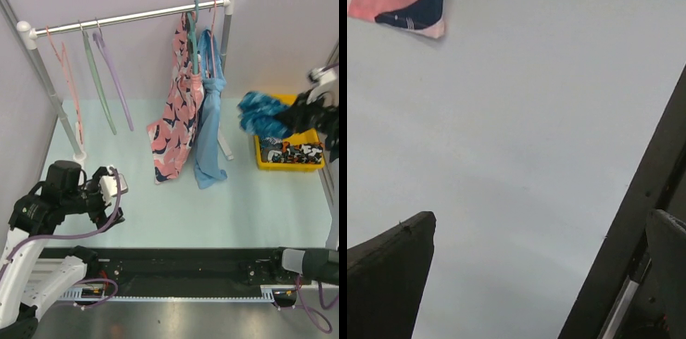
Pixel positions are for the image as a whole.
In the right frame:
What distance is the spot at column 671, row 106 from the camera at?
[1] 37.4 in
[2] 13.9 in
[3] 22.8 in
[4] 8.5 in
[2]
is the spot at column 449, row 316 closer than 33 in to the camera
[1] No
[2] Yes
[2]
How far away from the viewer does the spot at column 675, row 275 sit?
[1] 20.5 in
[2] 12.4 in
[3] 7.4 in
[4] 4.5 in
[4]
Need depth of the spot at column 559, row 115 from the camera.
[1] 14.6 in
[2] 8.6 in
[1]
